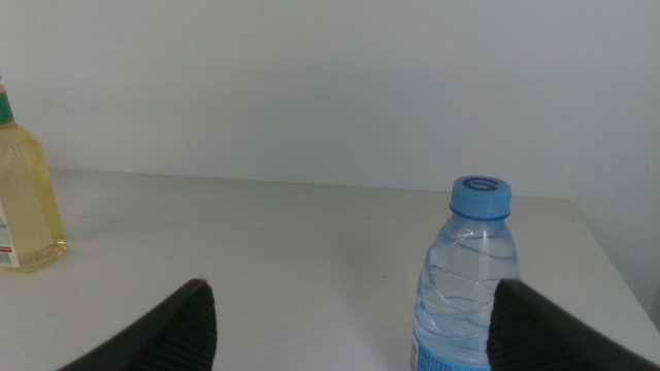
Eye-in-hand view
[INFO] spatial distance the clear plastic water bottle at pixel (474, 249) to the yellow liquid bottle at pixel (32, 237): 42.7 centimetres
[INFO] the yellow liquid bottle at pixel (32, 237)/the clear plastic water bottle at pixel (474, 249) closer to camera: The clear plastic water bottle
